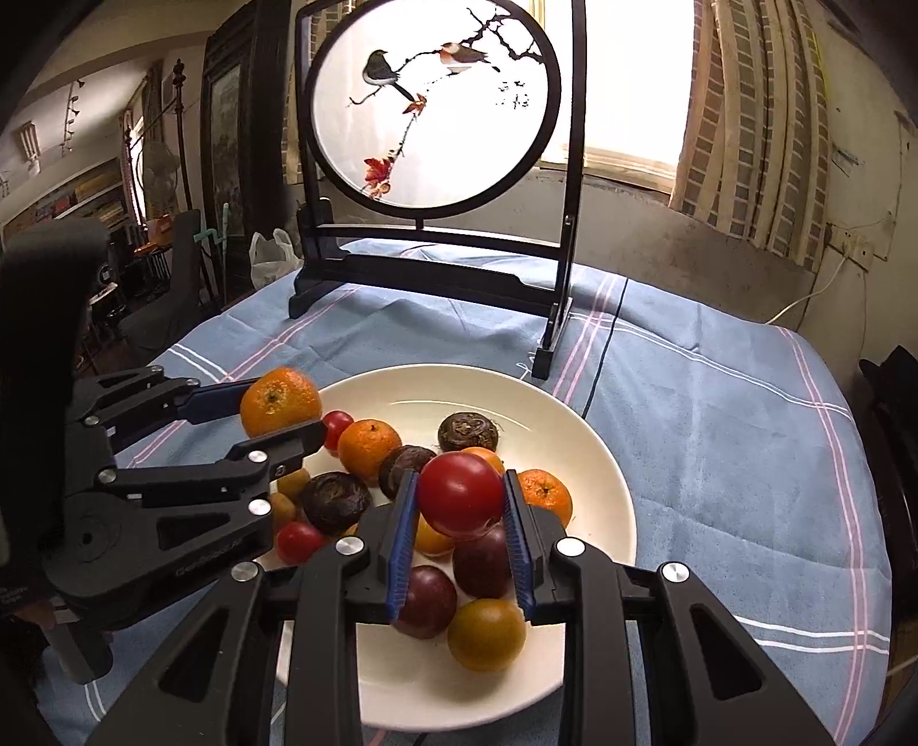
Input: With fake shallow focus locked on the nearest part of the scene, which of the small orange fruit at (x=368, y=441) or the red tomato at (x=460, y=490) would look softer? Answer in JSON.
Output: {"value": "the small orange fruit"}
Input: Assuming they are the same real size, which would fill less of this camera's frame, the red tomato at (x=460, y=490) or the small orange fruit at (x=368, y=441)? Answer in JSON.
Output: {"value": "the small orange fruit"}
